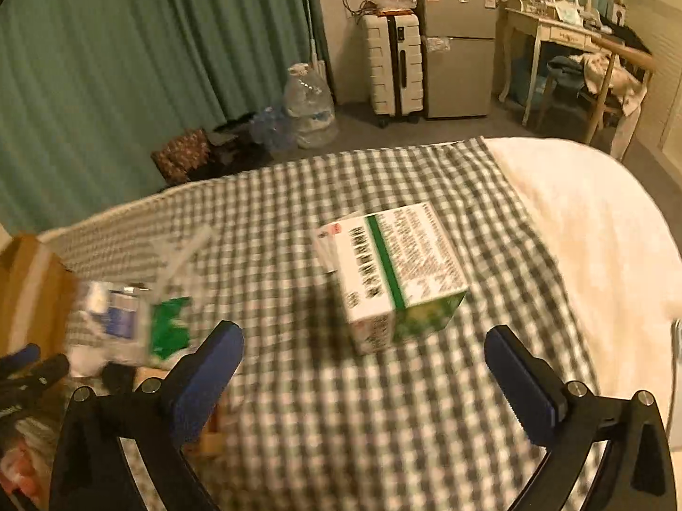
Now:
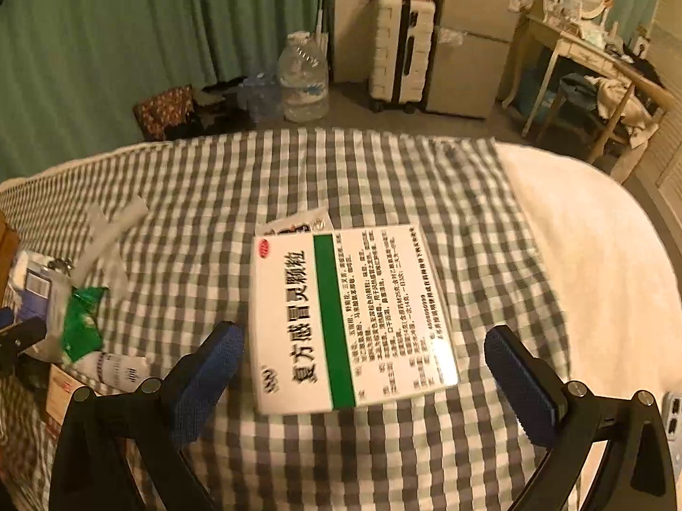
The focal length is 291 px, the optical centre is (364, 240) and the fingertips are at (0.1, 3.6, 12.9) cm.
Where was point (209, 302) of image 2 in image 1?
[284, 291]
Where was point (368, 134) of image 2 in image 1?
[383, 150]
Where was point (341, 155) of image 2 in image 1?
[366, 169]
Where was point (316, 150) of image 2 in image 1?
[345, 168]
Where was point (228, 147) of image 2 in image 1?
[273, 176]
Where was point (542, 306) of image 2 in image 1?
[539, 261]
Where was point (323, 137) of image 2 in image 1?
[348, 158]
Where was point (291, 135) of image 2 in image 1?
[323, 160]
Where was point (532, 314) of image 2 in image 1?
[531, 265]
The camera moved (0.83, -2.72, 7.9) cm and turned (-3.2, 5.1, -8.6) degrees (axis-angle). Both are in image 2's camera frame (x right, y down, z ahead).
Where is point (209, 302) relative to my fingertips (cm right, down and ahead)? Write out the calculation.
Same point in image 1: (284, 291)
Lens distortion: too large to triangulate
Depth ≈ 19.8 cm
Right of the camera ≈ -11.9 cm
Down from the camera ≈ 4.7 cm
From the fingertips = (right, down, depth) − fingertips = (-11.9, 4.7, 19.8) − (0.1, 3.6, 12.9) = (-12.0, 1.1, 6.9) cm
Would the fingertips close on that exact spot? no
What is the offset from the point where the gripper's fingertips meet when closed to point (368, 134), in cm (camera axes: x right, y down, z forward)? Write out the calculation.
Same point in image 1: (383, 150)
Lens distortion: small
Corrected for the turn = (383, 150) rotated by (3.2, -5.1, 8.6) degrees = (372, 134)
Disparity in x = 372 − 368 = 4 px, too small to triangulate
Depth ≈ 30.1 cm
Right of the camera ≈ 0.5 cm
Down from the camera ≈ -11.5 cm
From the fingertips = (right, down, depth) − fingertips = (0.5, -11.5, 30.1) − (0.1, 3.6, 12.9) = (0.4, -15.1, 17.2) cm
Would the fingertips close on that exact spot? no
